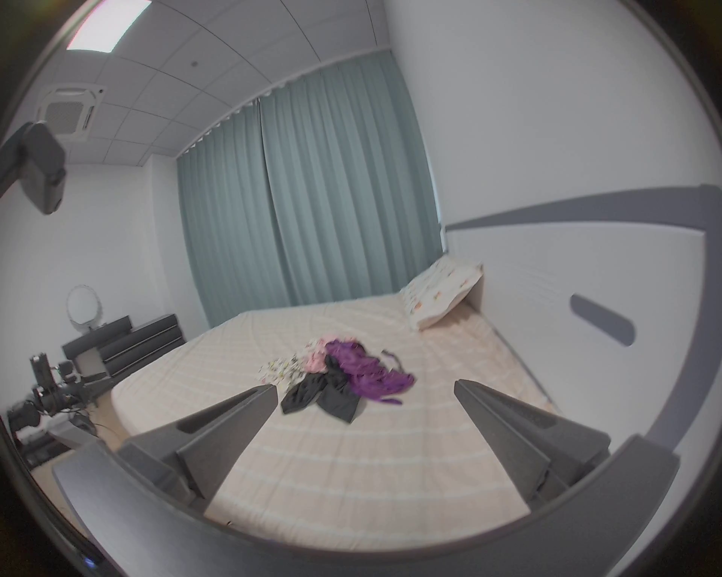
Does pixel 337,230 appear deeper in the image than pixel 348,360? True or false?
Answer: True.
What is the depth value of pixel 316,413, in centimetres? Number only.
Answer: 49
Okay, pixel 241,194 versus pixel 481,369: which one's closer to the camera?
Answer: pixel 481,369
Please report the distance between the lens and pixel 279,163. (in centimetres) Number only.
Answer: 174
